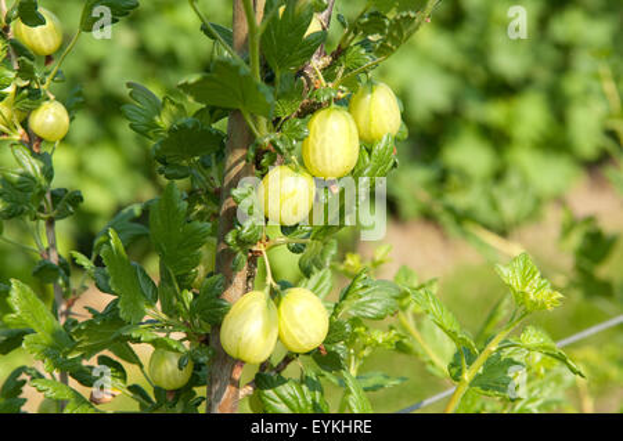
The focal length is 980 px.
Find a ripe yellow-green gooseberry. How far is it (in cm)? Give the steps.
Position in the image: (251, 328)
Opposite edges: (242, 360), (260, 291)
Span in pixels = √((260 - 242)² + (360 - 291)²) = 71 px
Real span ≈ 2.4 cm
Depth = focal length · real span / span in pixels = 980 · 2.4 / 71 = 33.1 cm
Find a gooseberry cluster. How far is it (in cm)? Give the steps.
Position in the image: (295, 208)
Opposite edges: (248, 362), (367, 83)
Span in pixels = √((367 - 248)² + (362 - 83)²) = 303 px
Real span ≈ 10.5 cm
Depth = focal length · real span / span in pixels = 980 · 10.5 / 303 = 34.0 cm
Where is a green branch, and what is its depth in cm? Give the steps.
Position in the image: (479, 364)
Opposite edges: (445, 412), (522, 313)
Span in pixels = √((522 - 445)² + (412 - 313)²) = 125 px
Real span ≈ 4.9 cm
Depth = focal length · real span / span in pixels = 980 · 4.9 / 125 = 38.4 cm
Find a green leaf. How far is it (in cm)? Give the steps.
Position in the image: (230, 89)
Opposite edges: (182, 83), (273, 100)
Span in pixels = √((273 - 182)² + (100 - 83)²) = 93 px
Real span ≈ 2.9 cm
Depth = focal length · real span / span in pixels = 980 · 2.9 / 93 = 30.6 cm
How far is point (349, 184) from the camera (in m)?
0.35
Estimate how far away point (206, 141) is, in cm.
35.8
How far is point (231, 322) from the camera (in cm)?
33.2
